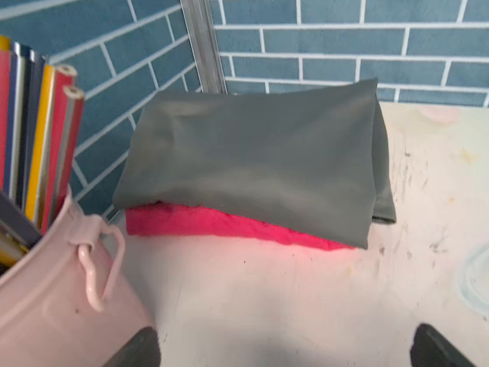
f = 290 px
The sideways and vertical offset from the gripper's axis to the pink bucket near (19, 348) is 10.7 cm left and 2.6 cm down.
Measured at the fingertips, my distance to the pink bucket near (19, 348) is 11.1 cm.
